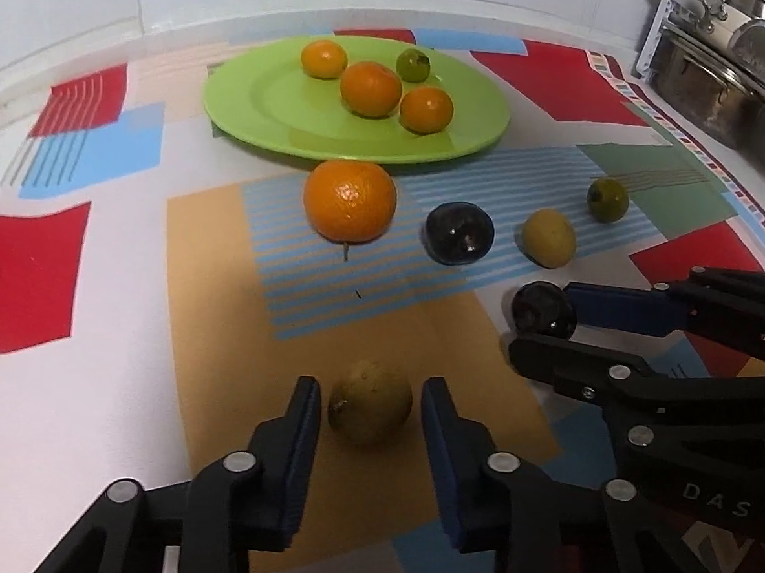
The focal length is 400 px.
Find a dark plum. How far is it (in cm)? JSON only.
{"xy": [458, 234], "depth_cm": 16.2}
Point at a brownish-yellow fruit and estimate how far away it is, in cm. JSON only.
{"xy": [370, 410], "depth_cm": 11.2}
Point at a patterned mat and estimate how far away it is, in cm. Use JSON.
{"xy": [52, 431], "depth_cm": 10.8}
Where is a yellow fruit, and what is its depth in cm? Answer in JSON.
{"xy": [548, 237], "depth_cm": 17.0}
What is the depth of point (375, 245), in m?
0.181
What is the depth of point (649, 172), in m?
0.271
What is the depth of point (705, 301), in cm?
11.2
